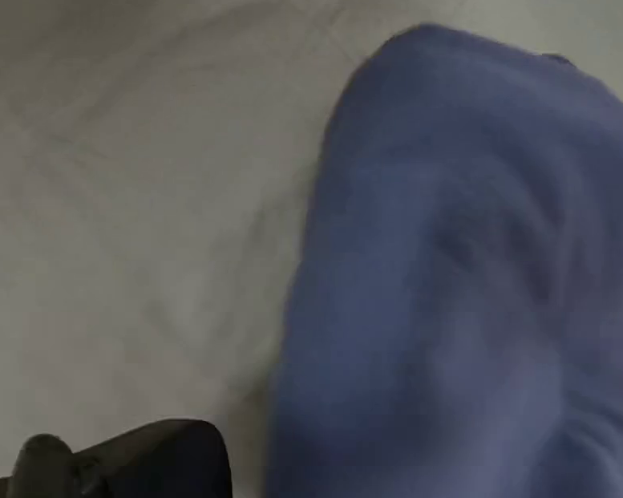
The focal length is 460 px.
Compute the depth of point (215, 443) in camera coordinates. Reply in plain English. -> The distance from the camera to point (215, 443) is 9.2cm.
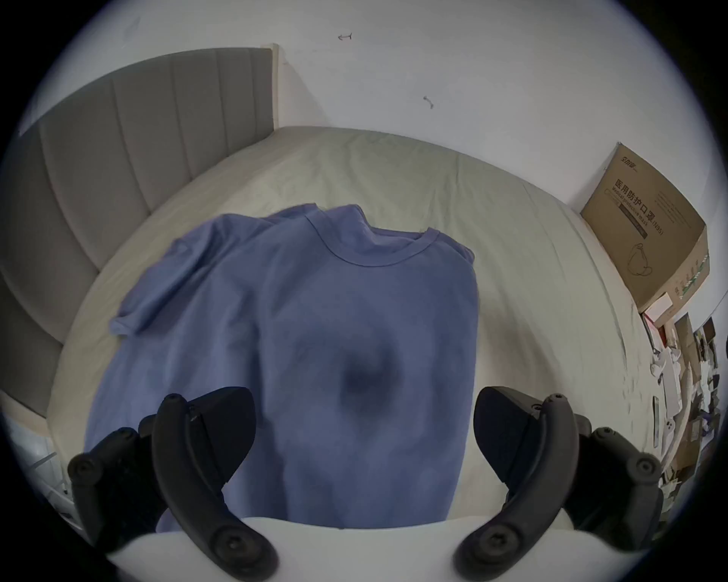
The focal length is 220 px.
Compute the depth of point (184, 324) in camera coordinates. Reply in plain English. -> The distance from the camera to point (184, 324) is 16.1cm.
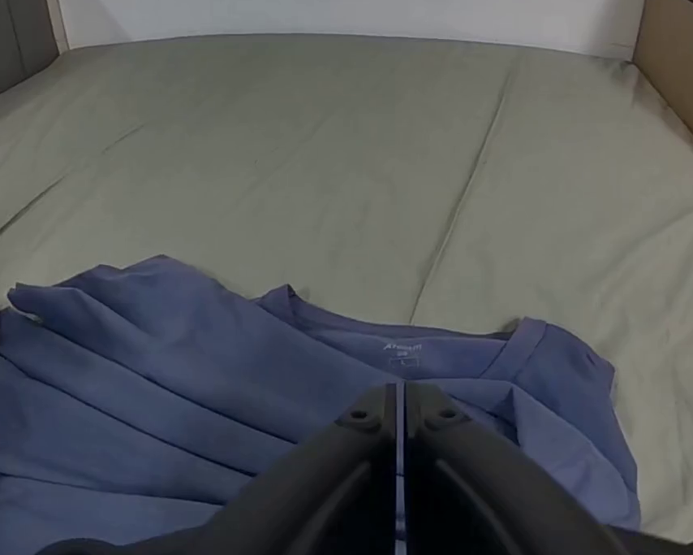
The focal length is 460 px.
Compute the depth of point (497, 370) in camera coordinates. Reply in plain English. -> The distance from the camera to point (497, 370) is 30.3cm.
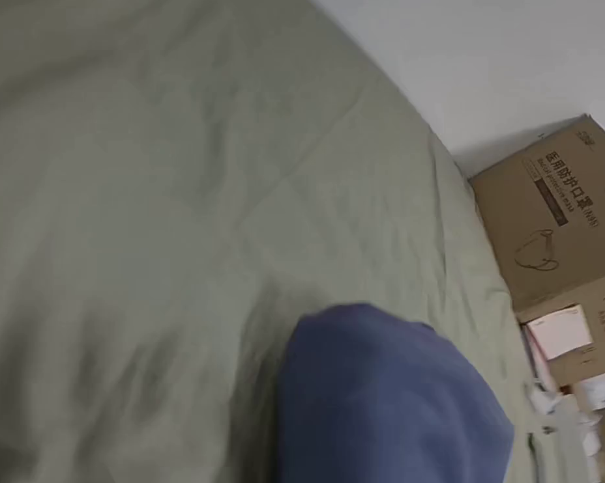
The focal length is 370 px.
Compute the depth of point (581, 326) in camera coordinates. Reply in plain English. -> The distance from the camera to point (581, 326) is 75.1cm.
